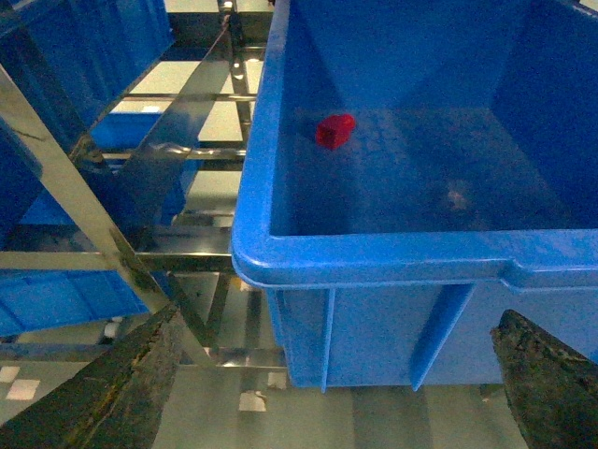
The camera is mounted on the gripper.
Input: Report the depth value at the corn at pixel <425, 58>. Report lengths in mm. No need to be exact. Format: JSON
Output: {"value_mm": null}
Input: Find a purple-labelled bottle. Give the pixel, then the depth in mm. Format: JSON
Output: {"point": null, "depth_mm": null}
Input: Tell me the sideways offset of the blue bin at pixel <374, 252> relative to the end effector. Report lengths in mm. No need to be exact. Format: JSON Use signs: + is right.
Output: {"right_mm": 18}
